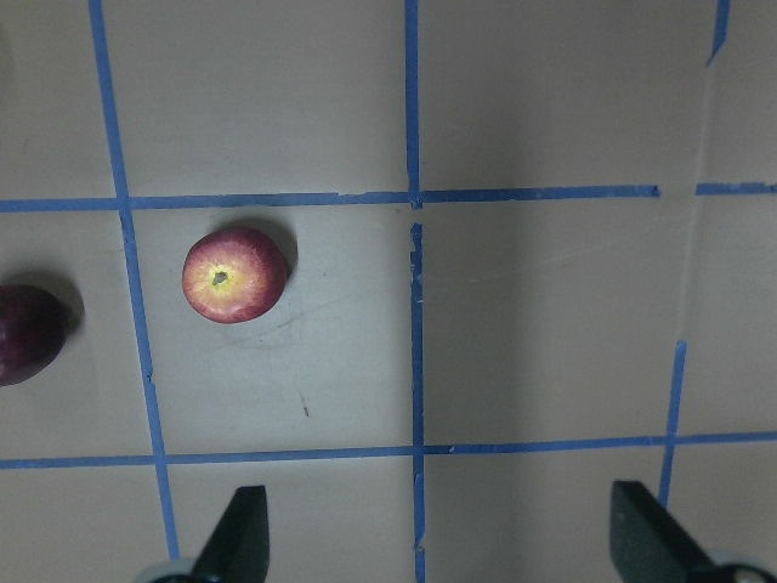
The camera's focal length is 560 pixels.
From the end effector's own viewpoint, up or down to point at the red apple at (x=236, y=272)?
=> up
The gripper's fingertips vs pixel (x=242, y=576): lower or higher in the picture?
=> higher
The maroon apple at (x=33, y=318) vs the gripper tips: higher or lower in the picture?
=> higher
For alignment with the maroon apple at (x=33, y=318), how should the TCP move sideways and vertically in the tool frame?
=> left: 292 mm, up: 7 mm
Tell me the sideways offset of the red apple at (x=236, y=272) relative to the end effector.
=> left: 129 mm
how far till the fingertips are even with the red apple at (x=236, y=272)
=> 261 mm
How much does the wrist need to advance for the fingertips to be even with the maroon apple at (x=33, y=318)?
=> 275 mm
